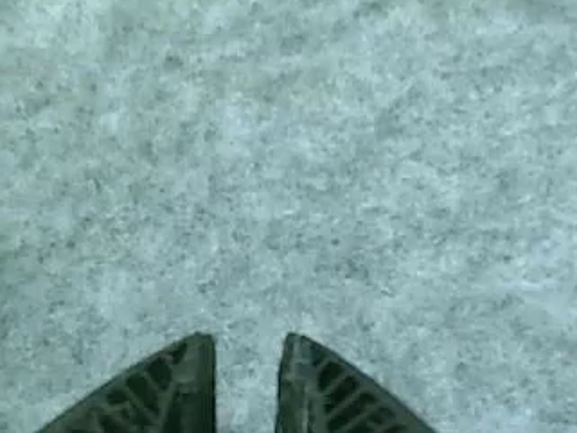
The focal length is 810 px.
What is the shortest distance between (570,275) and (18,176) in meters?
0.102

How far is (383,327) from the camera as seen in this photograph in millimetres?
146

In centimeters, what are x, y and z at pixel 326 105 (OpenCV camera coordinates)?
(0.7, -2.0, 14.8)

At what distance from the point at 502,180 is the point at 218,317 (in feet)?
0.187

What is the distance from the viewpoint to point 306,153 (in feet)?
0.487

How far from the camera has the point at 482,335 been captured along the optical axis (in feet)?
0.475

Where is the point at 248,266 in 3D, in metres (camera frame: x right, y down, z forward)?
(-0.007, 0.009, 0.149)

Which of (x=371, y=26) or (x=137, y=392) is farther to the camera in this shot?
(x=371, y=26)

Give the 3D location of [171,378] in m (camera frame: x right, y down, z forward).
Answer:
(-0.017, 0.023, 0.116)

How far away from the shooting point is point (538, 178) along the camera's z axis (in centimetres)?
14.5

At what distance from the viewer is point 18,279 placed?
0.498 ft

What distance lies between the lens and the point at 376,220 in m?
0.147

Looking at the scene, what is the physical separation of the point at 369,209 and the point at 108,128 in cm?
5.1

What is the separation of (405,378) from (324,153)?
4.3 centimetres

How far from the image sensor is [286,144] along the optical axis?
149 mm

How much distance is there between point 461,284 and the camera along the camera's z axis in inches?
5.72

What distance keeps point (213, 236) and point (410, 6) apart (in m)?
0.055

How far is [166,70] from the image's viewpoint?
5.94 inches

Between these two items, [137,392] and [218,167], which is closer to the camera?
[137,392]
